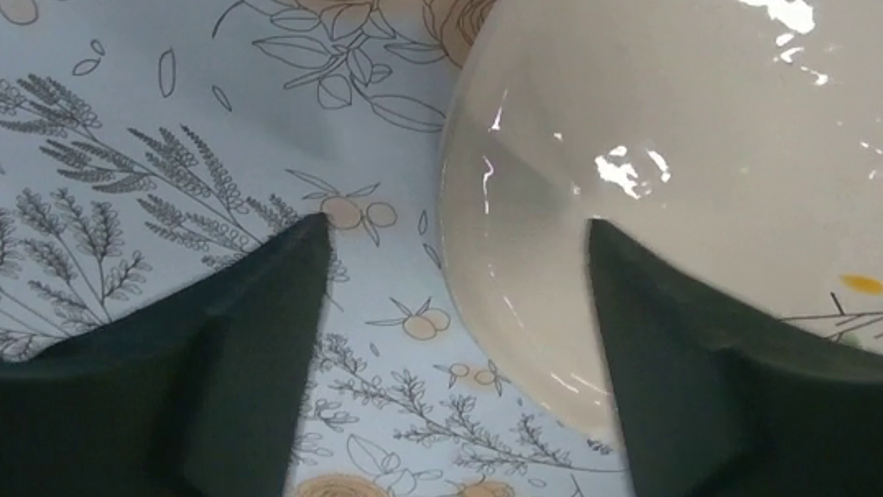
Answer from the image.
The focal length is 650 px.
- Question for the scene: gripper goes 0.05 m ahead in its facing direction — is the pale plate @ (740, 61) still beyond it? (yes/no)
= No
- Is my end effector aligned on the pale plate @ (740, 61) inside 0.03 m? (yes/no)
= No
